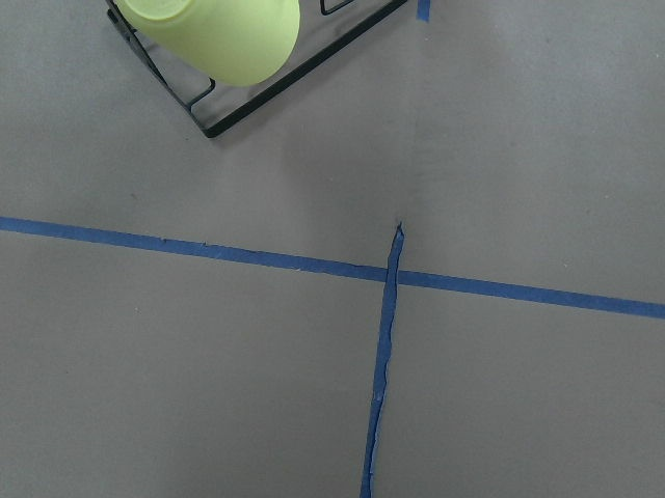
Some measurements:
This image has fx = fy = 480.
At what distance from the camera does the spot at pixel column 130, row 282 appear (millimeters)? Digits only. 346
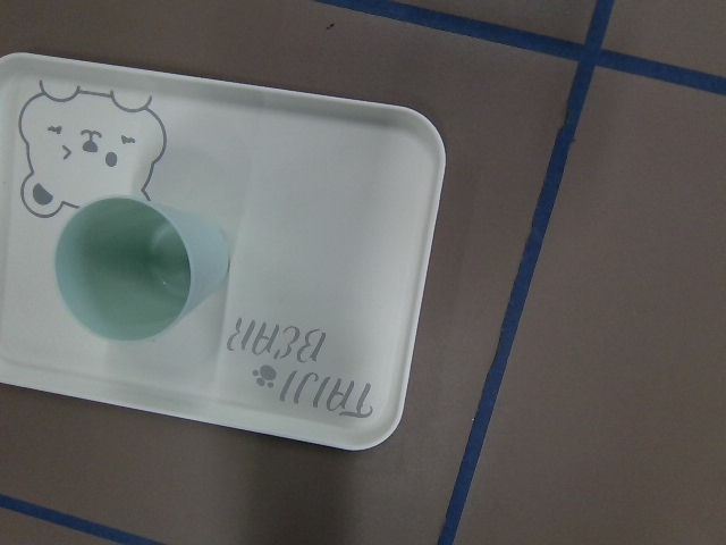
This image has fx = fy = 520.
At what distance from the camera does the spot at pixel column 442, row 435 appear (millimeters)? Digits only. 350
